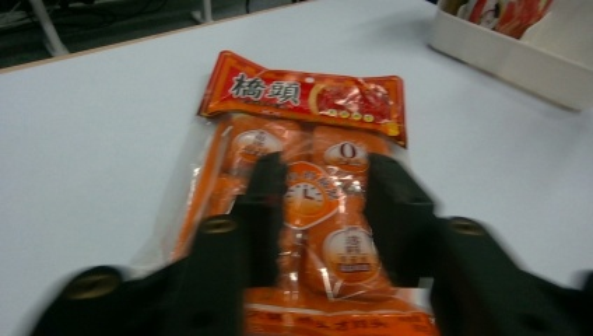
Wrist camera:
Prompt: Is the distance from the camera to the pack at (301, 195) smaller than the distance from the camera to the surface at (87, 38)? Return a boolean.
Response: True

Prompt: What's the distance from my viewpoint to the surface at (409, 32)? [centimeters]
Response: Around 46.6 centimeters.

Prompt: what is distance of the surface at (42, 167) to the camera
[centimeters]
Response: Estimated at 21.1 centimeters.

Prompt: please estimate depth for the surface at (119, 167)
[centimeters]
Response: That's 22.0 centimeters.

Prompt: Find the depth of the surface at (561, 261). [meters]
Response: The camera is 0.216 meters from the surface at (561, 261).

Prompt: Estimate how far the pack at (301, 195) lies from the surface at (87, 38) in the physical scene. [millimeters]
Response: About 1786 millimeters.

